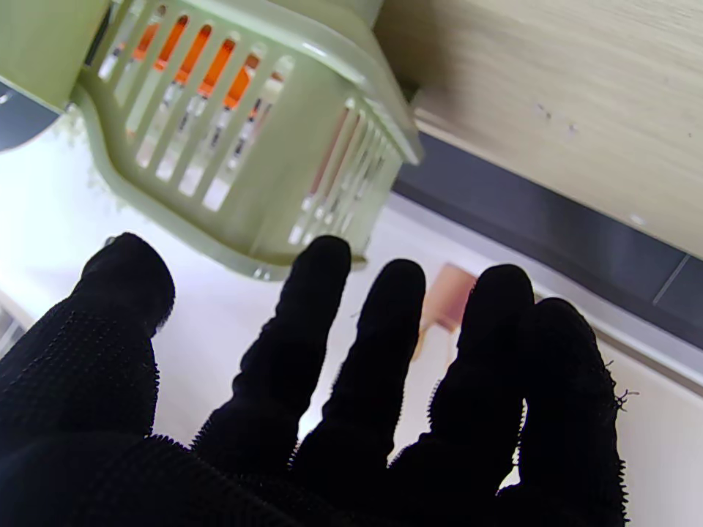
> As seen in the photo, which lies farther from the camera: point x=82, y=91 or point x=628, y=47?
point x=82, y=91
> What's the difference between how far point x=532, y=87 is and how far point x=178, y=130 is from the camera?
0.047 meters
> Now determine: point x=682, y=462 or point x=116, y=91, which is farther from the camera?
point x=682, y=462
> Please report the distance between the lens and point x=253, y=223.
0.235 meters
